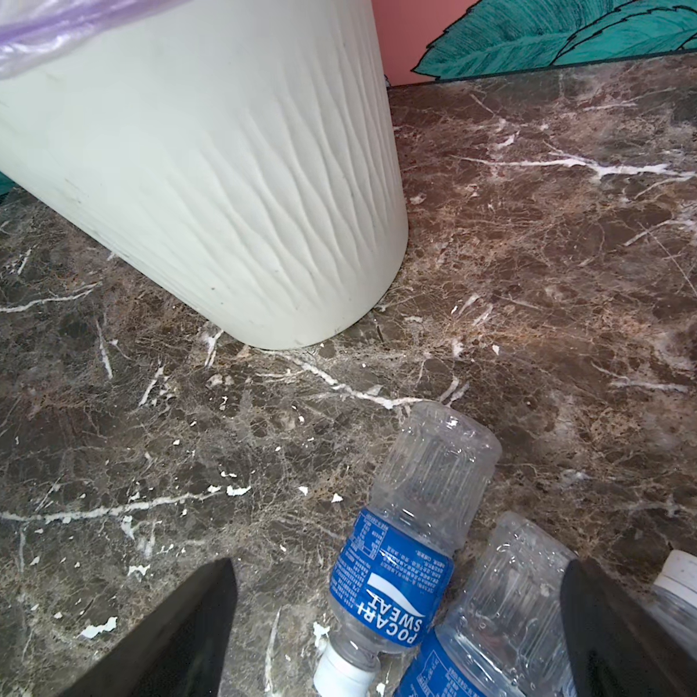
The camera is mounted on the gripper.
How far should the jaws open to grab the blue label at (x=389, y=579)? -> approx. 5.9 centimetres
